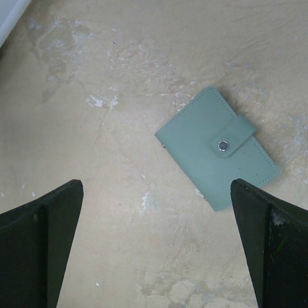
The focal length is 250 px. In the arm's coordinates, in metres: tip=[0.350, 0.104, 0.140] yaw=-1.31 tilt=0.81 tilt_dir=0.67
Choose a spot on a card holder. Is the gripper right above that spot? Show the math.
Card holder: pixel (217, 148)
Spot straight below the gripper: (201, 155)
Offset right in the picture: about 0.017 m
Offset up in the picture: about 0.008 m
Picture right, in the arm's axes = (cos(yaw), sin(yaw)) = (cos(-1.31), sin(-1.31)) = (0.258, -0.966)
Picture up, in the arm's axes = (-sin(yaw), cos(yaw)) = (0.966, 0.258)
Move = offset right * picture right + offset up * picture up = 0.017 * (0.258, -0.966) + 0.008 * (0.966, 0.258) = (0.012, -0.014) m
New position = tip + move = (0.350, 0.104) + (0.012, -0.014) = (0.362, 0.090) m
Length of the move = sqrt(0.012^2 + (-0.014)^2) = 0.018 m
Lined up (within 0.02 m)? 0.018 < 0.02, so yes
